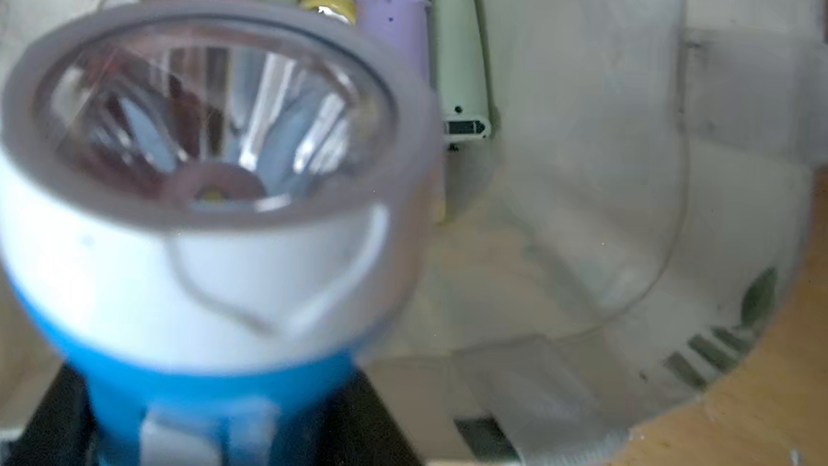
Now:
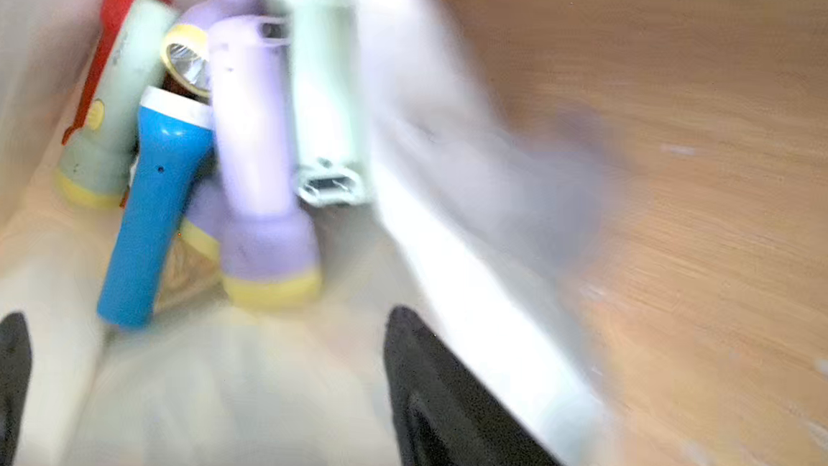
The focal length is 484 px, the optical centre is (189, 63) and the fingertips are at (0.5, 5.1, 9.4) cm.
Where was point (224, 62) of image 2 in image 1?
[385, 12]
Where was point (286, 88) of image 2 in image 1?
[432, 43]
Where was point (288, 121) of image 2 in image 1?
[433, 70]
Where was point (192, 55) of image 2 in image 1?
[333, 15]
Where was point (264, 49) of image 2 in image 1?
[422, 5]
